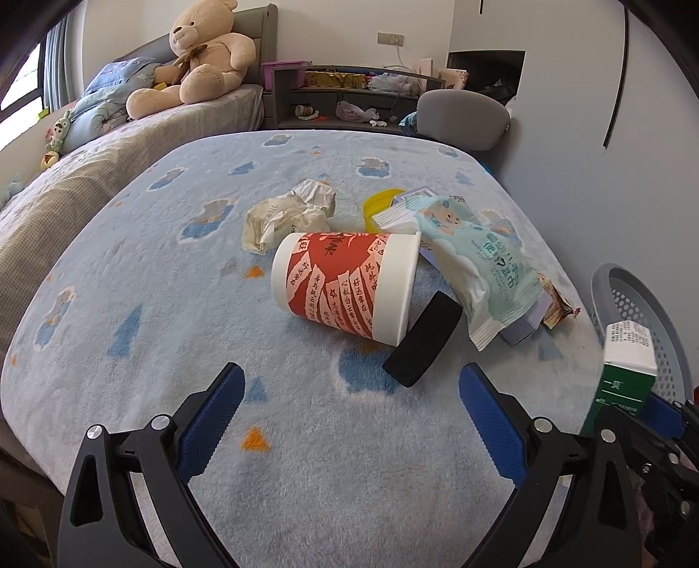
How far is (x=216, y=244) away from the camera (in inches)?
9.06

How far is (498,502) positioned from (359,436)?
9.5cm

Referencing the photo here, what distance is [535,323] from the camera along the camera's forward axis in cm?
15.3

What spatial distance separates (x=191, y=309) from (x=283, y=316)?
0.075 m

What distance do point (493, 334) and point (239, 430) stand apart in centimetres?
15.5

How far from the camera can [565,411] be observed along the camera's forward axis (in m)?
0.138

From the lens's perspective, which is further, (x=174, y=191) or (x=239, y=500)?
(x=174, y=191)

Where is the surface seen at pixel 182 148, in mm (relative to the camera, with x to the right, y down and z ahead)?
(-389, -346, 458)

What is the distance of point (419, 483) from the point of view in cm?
11.5

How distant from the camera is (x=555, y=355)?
0.171m

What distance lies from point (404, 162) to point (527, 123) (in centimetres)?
67.6

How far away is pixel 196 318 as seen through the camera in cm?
17.4

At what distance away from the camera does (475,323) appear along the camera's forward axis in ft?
0.460

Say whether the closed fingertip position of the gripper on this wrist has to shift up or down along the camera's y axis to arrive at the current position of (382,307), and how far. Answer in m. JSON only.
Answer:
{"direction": "up", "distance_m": 0.030}

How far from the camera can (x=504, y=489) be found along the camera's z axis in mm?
108

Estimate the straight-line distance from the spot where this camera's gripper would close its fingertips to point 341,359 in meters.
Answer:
0.034

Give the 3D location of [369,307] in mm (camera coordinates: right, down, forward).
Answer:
(9, 4, 132)

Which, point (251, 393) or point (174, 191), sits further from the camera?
point (174, 191)

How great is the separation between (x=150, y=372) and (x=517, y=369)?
0.258 meters

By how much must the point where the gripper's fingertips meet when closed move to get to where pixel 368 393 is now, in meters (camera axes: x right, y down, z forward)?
(0.010, 0.020, 0.020)

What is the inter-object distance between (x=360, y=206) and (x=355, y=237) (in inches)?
6.10

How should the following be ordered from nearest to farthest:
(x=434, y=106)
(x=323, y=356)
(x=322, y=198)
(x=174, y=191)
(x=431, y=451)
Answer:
(x=431, y=451) → (x=323, y=356) → (x=322, y=198) → (x=174, y=191) → (x=434, y=106)

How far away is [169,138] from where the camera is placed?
1.874 ft

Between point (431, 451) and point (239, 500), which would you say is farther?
point (431, 451)

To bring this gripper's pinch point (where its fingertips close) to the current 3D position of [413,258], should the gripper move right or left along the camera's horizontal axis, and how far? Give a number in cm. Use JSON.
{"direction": "right", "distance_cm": 3.0}

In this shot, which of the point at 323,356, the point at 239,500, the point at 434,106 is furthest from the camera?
the point at 434,106

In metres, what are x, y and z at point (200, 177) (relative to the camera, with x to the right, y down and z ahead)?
(-0.230, -0.185, 0.335)
